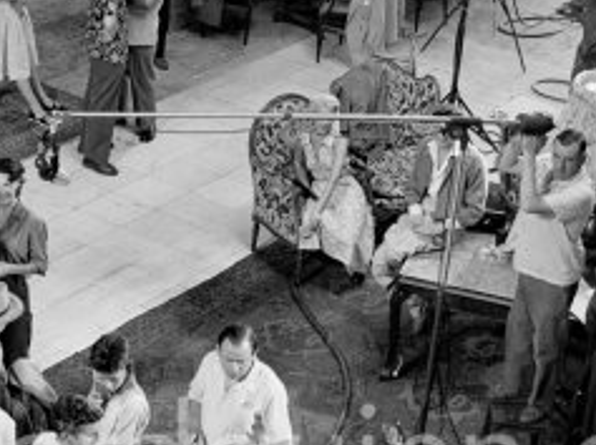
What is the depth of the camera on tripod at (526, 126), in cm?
823.4
